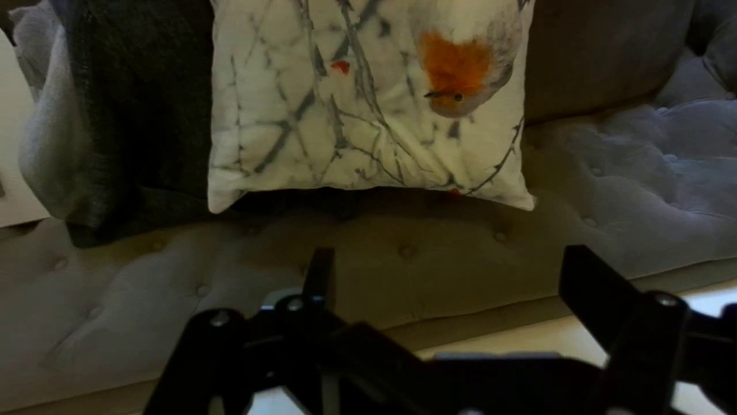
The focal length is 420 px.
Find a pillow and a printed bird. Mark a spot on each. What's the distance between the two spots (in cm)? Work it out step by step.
Pillow: pixel (369, 87), depth ≈ 50.9 cm
Printed bird: pixel (467, 30), depth ≈ 48.6 cm
Offset across the image ≈ 12.6 cm
Depth offset = 50.9 − 48.6 = 2.3 cm
Straight-line distance = √(offset across the image² + depth offset²) = √(12.6² + 2.3²) = 12.8 cm
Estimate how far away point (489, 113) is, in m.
0.531
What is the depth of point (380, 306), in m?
0.622
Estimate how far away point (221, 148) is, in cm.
52.5
